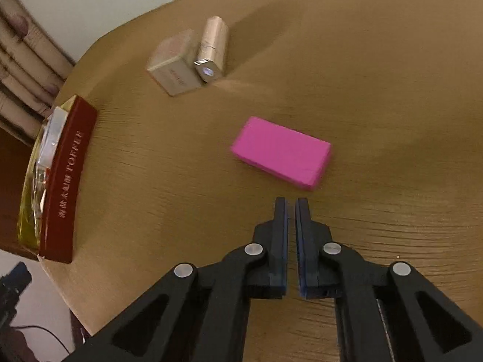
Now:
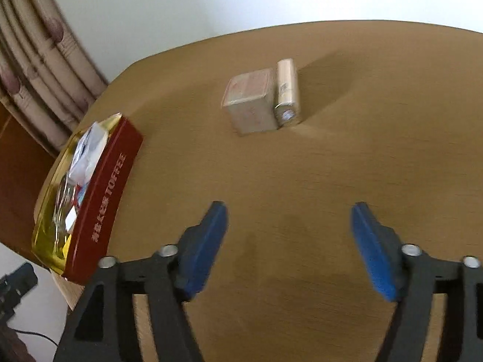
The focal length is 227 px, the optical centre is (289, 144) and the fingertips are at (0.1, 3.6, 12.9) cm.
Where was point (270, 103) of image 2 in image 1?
[190, 62]
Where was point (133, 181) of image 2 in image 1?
[89, 156]
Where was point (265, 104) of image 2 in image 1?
[184, 65]
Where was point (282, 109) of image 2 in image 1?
[201, 67]
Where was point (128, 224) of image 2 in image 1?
[87, 197]
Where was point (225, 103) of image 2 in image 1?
[148, 68]
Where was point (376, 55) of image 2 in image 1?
[312, 3]
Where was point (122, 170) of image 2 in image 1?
[80, 147]
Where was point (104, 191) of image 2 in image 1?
[65, 169]
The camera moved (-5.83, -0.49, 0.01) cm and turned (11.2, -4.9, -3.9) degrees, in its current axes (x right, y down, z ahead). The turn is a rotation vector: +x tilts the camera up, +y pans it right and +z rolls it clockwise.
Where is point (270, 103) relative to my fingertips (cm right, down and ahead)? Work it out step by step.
Match in image 1: (190, 62)
Lens distortion: too large to triangulate
Depth by eye ≈ 21.8 cm
Right of the camera = (x - centre x) · depth / focal length = (270 - 289) · 21.8 / 227 = -1.8 cm
Down from the camera = (y - centre y) · depth / focal length = (103 - 144) · 21.8 / 227 = -3.9 cm
From the fingertips = (right, down, depth) - fingertips = (-1.8, -3.9, 21.8) - (0.1, 3.6, 12.9) = (-1.9, -7.5, 8.9) cm
Between the fingers? no
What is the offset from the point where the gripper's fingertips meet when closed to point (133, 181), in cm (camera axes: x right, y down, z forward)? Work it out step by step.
Match in image 1: (89, 156)
Lens distortion: too large to triangulate
Depth by eye ≈ 24.8 cm
Right of the camera ≈ -20.8 cm
Down from the camera ≈ 4.9 cm
From the fingertips = (right, down, depth) - fingertips = (-20.8, 4.9, 24.8) - (0.1, 3.6, 12.9) = (-20.9, 1.3, 11.9) cm
Between the fingers? no
